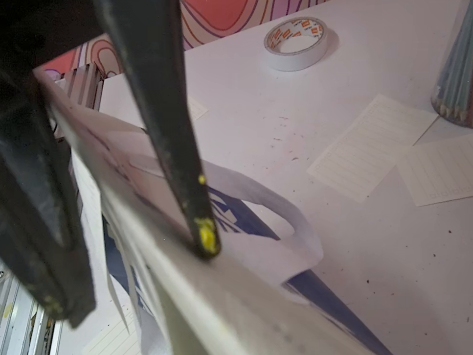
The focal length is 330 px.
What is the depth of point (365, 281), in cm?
30.5
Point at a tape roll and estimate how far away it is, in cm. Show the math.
Position in the image: (299, 27)
Endpoints: (264, 47), (326, 41)
Size in pixels = √((326 - 264)² + (47 - 41)²) = 62 px
Actual size ≈ 9.2 cm
Distance = focal length · actual size / size in pixels = 330 · 9.2 / 62 = 49.0 cm
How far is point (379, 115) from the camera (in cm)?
40.2
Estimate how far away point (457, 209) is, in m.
0.315
